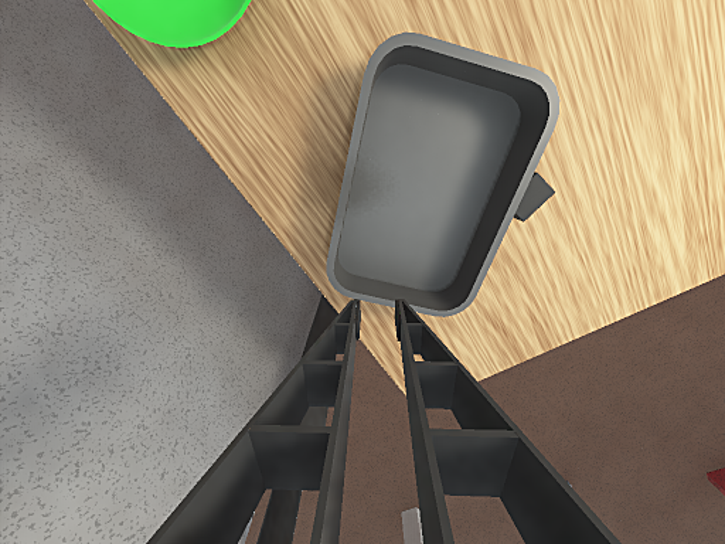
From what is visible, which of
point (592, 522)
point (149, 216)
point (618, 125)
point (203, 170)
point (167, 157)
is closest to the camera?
point (592, 522)

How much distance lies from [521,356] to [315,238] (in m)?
0.340

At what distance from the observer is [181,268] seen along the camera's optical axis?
0.609 metres

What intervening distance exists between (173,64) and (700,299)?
218.2cm

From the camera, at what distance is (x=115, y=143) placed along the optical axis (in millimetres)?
631

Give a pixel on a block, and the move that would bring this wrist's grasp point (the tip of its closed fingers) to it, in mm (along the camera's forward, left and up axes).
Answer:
(534, 197), offset (141, -173, 97)

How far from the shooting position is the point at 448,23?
24.0 centimetres

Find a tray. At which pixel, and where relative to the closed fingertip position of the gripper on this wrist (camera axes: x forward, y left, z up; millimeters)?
[435, 172], offset (149, -71, 127)

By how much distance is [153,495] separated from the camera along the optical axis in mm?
368

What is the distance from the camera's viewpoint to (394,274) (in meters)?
0.336

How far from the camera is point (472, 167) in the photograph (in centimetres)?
28.5

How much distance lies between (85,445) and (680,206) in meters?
0.772

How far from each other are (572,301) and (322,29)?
423 millimetres

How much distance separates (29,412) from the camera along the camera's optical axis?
31.2 centimetres

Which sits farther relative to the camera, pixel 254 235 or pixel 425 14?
pixel 254 235

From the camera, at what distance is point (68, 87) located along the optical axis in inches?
23.62

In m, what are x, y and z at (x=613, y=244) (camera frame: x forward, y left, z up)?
(0.319, -0.302, 0.033)

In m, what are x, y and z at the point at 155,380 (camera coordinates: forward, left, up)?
(0.443, 0.347, -0.181)

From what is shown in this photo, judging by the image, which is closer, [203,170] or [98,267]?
[98,267]
